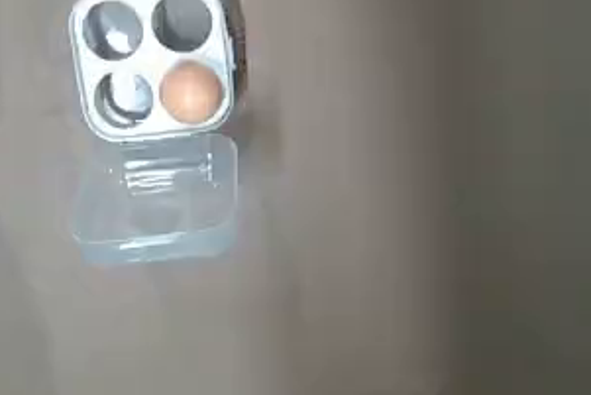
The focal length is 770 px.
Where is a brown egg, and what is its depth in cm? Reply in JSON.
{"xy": [193, 93], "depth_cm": 49.1}
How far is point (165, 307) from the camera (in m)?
0.588
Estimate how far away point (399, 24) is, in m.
0.527
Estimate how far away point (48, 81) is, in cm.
54.7
